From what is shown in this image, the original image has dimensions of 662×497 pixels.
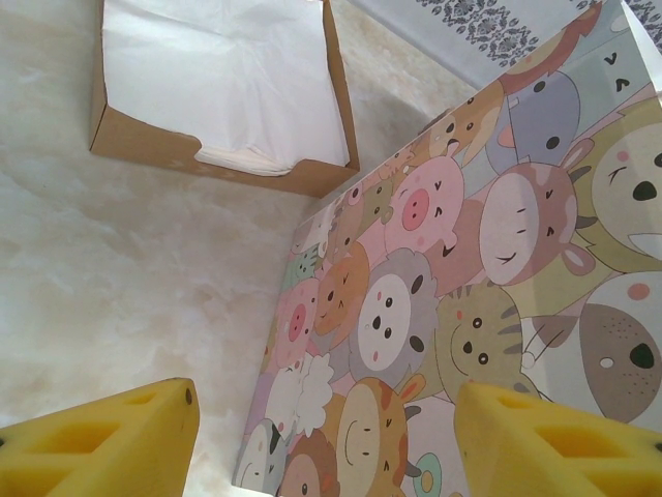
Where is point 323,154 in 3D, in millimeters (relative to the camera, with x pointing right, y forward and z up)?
(-1, 354, 84)

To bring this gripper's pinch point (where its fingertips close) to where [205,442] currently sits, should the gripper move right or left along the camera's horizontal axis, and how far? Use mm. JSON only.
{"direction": "left", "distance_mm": 80}

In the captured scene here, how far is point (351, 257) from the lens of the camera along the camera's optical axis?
26.2cm

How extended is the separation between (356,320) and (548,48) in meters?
0.165

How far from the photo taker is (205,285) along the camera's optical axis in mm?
304

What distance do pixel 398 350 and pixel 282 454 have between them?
0.103 m

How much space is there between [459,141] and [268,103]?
0.181m

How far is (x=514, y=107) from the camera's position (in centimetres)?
19.1

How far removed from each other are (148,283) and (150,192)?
0.070 meters

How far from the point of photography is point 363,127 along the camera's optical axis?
481mm

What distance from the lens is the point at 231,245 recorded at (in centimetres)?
32.7

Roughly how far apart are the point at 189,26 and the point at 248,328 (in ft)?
0.793

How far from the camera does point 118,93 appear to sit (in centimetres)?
26.4

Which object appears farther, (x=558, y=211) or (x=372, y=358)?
(x=372, y=358)

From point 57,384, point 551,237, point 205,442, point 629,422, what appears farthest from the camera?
point 205,442

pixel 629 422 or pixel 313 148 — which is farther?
pixel 313 148

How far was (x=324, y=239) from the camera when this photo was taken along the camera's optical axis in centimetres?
30.9

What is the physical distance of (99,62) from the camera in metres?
0.268

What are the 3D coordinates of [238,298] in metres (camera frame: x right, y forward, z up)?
(-0.066, 0.316, -0.036)

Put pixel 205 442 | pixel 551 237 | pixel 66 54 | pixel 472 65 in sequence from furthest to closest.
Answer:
1. pixel 472 65
2. pixel 66 54
3. pixel 205 442
4. pixel 551 237

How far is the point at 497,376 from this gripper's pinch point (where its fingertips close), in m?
0.081

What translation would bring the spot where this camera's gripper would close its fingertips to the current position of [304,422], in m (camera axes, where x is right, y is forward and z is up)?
(-0.012, 0.138, -0.063)

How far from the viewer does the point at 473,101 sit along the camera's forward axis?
0.219m

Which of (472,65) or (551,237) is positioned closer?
(551,237)

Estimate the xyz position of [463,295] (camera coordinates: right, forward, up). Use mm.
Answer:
(60, 173, -19)

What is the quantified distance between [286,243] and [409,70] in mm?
381

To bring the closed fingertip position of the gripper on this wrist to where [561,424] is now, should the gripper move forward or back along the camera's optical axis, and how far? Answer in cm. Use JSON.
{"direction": "back", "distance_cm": 2.3}
